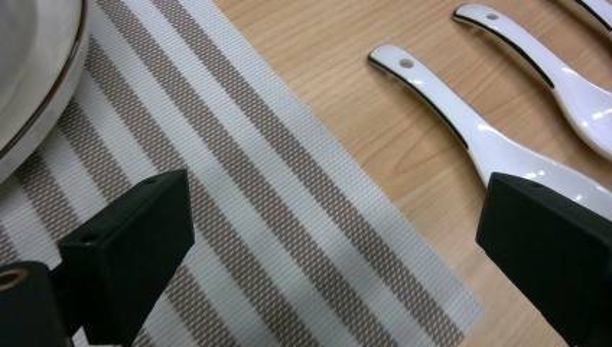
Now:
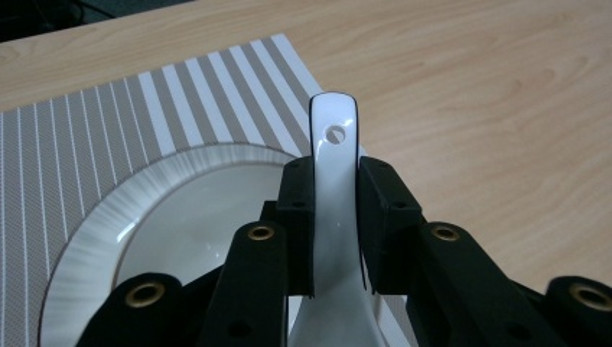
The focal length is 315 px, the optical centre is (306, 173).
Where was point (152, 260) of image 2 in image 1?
out of view
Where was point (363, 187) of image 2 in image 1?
on the gripper
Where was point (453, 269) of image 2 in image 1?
on the gripper
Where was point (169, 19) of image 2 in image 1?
out of view
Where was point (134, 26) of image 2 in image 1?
out of view
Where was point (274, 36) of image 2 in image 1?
out of view
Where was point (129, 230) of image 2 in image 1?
out of view
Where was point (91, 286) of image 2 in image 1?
out of view
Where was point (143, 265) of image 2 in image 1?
out of view
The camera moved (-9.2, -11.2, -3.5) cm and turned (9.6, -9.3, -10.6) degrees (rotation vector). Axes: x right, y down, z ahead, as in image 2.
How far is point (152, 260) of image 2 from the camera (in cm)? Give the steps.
Same point in image 1: out of view, so can't triangulate
Depth ~ 20.3 cm
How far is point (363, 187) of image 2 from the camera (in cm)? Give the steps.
Same point in image 1: it moves with the camera, so can't triangulate
Depth ~ 9.5 cm
